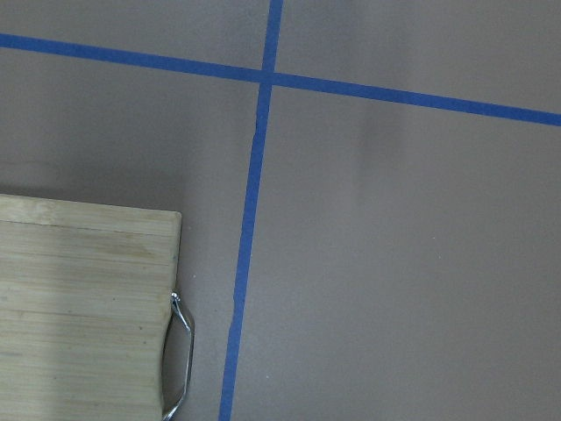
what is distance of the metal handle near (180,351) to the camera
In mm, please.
334 millimeters
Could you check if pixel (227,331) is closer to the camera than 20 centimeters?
no
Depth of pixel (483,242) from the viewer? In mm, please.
352 millimeters
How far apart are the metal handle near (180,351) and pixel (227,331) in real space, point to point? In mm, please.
42 millimeters
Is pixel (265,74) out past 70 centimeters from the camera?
no
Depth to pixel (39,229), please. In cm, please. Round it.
31 centimeters
